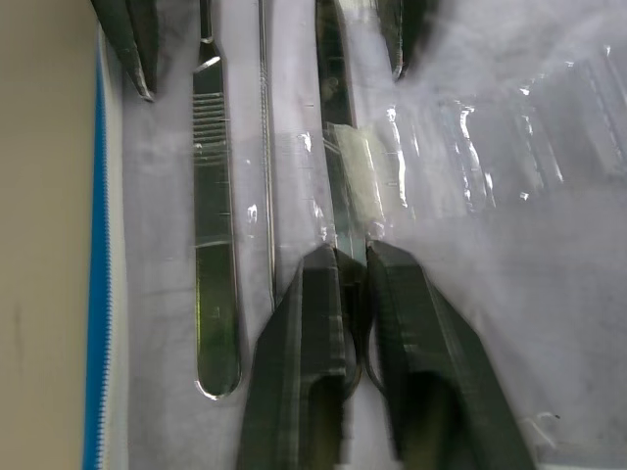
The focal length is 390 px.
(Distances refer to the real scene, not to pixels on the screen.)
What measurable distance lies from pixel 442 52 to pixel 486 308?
75mm

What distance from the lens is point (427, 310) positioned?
0.226ft

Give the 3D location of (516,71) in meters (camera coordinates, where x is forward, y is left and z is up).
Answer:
(0.109, -0.059, 0.046)

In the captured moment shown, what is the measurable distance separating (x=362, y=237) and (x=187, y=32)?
0.085m

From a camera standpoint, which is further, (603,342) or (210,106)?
(210,106)

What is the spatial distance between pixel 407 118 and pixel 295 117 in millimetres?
32

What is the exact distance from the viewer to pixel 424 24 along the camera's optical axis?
0.112 meters

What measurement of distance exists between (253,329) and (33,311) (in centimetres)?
5.5

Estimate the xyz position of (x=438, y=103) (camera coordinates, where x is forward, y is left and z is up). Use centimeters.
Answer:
(11.1, -3.7, 3.7)

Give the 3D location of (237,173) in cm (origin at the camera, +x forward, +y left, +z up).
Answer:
(10.9, 2.1, 1.6)

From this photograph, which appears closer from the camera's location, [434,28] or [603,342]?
[603,342]

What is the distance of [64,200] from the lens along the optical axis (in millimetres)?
104

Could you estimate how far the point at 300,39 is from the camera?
0.390 ft

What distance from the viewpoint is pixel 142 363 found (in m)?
0.095

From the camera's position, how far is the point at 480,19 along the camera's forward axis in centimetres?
11.1

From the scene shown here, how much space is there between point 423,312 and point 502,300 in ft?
0.129

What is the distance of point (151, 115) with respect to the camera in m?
0.113

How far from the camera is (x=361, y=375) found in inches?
3.51

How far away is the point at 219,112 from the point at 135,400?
0.081 meters

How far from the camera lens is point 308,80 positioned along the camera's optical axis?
116mm
